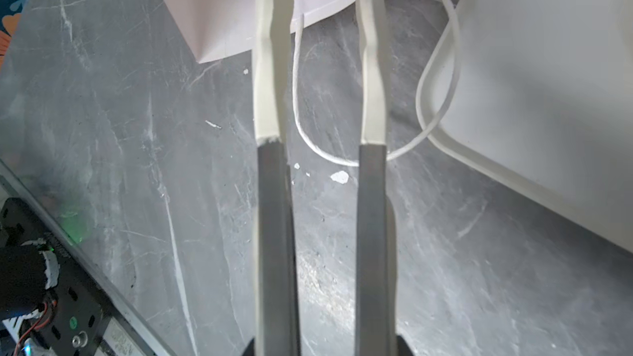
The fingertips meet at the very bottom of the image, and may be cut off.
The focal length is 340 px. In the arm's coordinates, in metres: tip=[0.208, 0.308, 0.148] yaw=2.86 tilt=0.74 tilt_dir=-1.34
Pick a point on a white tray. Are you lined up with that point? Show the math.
White tray: at (562, 119)
Going straight down, the gripper lands at: (320, 352)
Error right in the image ≈ 0.091 m
Error up in the image ≈ 0.087 m
Image right, in the arm's axes = (cos(yaw), sin(yaw)) = (cos(2.86), sin(2.86)) = (-0.961, 0.278)
Image up, in the arm's axes = (-sin(yaw), cos(yaw)) = (-0.278, -0.961)
Move = error right × image right + error up × image up = 0.091 × (-0.961, 0.278) + 0.087 × (-0.278, -0.961) = (-0.112, -0.058) m
Goal = tip + move = (0.208, 0.308) + (-0.112, -0.058) = (0.096, 0.250) m
Distance to move = √((-0.112)² + (-0.058)²) = 0.126 m
Lined up (within 0.02 m)? 0.126 ≥ 0.02, so no
